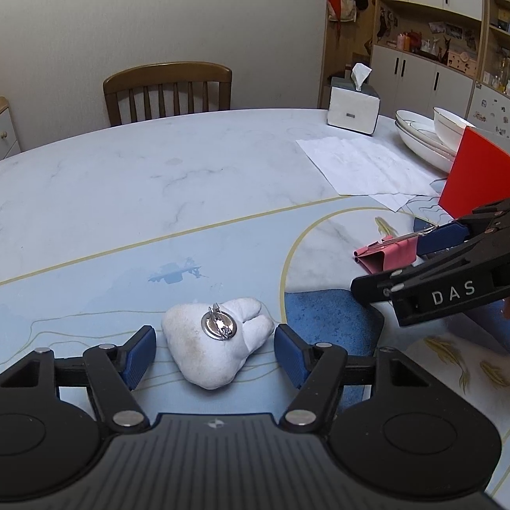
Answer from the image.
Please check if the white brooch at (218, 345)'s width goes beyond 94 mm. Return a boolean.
False

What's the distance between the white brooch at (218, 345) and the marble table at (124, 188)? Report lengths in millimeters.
About 212 mm.

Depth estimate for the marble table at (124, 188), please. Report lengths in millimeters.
About 287 mm.

